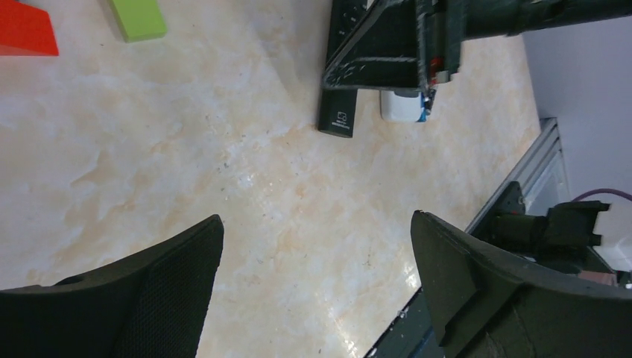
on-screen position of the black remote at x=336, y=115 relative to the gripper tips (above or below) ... above
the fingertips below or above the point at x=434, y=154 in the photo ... below
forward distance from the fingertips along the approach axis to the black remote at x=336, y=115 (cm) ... 16
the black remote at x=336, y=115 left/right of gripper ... right
